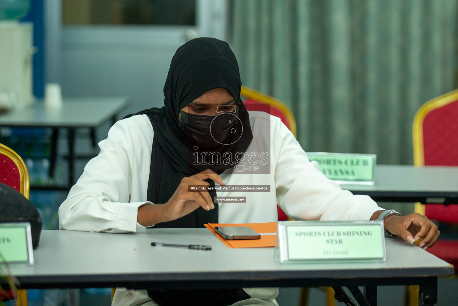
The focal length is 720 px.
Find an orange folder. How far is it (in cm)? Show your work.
Location: (248, 242)
Edge pixels: (205, 226), (276, 235)
Span in the image = √((276 - 205)² + (235 - 226)²) = 72 px
Actual span ≈ 17.6 cm
Depth = focal length · actual span / span in the image = 720 · 17.6 / 72 = 176.0 cm
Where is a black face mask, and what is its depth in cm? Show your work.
Location: (211, 128)
Edge pixels: (179, 125), (242, 129)
Span in the image = √((242 - 179)² + (129 - 125)²) = 63 px
Actual span ≈ 16.6 cm
Depth = focal length · actual span / span in the image = 720 · 16.6 / 63 = 189.7 cm
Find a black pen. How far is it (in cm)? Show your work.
Location: (183, 246)
Edge pixels: (151, 243), (211, 247)
Span in the image = √((211 - 151)² + (247 - 243)²) = 60 px
Actual span ≈ 14.2 cm
Depth = focal length · actual span / span in the image = 720 · 14.2 / 60 = 170.4 cm
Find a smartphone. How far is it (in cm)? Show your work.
Location: (237, 232)
Edge pixels: (215, 230), (260, 235)
Span in the image = √((260 - 215)² + (235 - 230)²) = 45 px
Actual span ≈ 11.4 cm
Depth = focal length · actual span / span in the image = 720 · 11.4 / 45 = 182.4 cm
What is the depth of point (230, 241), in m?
1.764
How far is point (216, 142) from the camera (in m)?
1.882
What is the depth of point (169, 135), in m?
2.083
